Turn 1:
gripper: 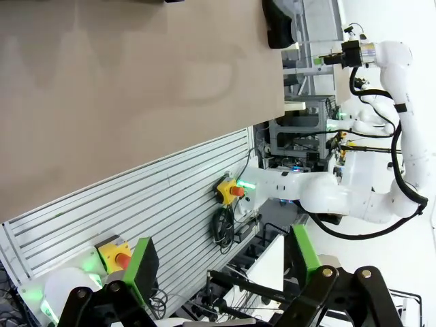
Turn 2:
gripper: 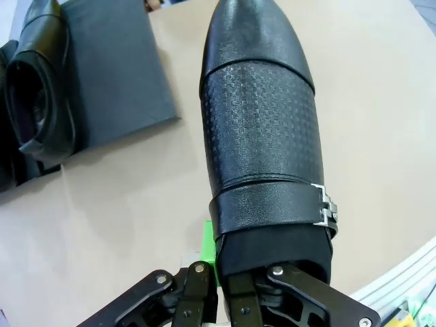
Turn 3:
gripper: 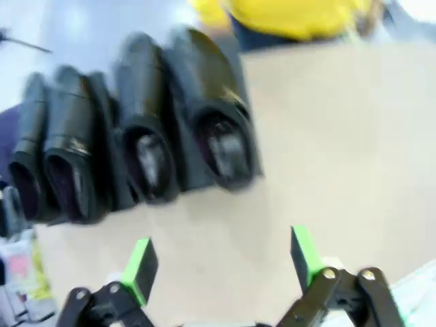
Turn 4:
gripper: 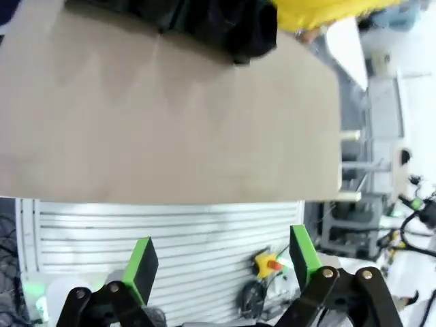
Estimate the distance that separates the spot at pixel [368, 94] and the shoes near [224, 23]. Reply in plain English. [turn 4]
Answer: About 413.9 centimeters.
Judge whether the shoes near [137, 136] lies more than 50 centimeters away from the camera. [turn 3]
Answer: Nope.
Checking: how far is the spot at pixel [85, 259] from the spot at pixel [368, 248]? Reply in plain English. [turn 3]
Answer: Estimated: 60.4 centimeters.
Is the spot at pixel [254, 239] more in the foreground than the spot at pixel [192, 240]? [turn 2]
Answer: Yep.
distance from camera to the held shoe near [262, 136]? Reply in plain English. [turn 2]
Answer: The depth is 12.5 centimeters.
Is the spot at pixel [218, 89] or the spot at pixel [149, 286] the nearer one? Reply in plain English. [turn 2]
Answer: The spot at pixel [149, 286] is nearer.
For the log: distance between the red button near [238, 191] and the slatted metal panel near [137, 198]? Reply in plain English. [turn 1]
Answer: About 38.0 centimeters.
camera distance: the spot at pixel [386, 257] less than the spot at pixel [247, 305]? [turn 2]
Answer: Nope.
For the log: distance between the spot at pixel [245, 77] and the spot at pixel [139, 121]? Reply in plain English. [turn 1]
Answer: Around 44.0 centimeters, point to point.
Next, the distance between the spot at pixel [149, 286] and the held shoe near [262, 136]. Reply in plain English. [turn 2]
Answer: They're about 9.2 centimeters apart.
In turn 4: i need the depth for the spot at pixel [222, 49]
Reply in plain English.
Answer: Maybe 53.4 centimeters.
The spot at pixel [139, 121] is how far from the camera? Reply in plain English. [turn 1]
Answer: The spot at pixel [139, 121] sits about 47.9 centimeters away.
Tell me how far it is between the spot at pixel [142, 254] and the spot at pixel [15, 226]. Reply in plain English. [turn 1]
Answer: Just about 46.3 centimeters.
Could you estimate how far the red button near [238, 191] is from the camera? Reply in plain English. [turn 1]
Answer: Depth: 89.4 centimeters.
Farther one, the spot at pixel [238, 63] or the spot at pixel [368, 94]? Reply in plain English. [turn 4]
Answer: I'd go with the spot at pixel [368, 94].
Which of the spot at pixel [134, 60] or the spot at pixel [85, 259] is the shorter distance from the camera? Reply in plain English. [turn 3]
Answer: That would be the spot at pixel [134, 60].
